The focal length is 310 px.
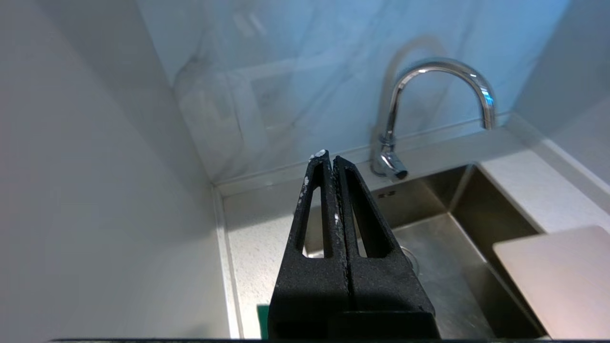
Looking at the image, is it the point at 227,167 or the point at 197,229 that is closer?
the point at 197,229

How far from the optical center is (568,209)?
698 mm

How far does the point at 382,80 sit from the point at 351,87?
2.77 inches

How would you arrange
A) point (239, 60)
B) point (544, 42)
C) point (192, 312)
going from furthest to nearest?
point (544, 42)
point (239, 60)
point (192, 312)

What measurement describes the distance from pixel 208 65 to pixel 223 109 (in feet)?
0.315

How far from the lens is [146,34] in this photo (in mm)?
465

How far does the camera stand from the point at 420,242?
898 millimetres

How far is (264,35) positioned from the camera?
52.0 centimetres

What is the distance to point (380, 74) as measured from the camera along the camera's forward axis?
2.114 ft

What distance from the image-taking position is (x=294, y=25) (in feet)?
1.708

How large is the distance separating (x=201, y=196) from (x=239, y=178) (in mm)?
159

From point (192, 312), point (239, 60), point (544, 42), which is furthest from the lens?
point (544, 42)

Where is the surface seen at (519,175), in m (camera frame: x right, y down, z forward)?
(0.537, -0.003, 0.770)

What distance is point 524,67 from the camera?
764 millimetres

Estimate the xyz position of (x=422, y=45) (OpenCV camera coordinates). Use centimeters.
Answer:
(23.7, -26.6, 62.3)

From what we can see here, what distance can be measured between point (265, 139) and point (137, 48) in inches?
12.60

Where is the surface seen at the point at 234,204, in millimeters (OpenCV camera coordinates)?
(-177, 70, 767)

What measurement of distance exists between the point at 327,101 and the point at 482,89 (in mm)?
289

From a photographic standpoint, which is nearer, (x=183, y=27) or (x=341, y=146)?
(x=183, y=27)

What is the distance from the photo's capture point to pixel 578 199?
71.5 cm

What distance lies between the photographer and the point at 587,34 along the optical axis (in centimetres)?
65.0

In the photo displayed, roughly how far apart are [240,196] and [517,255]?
629 millimetres
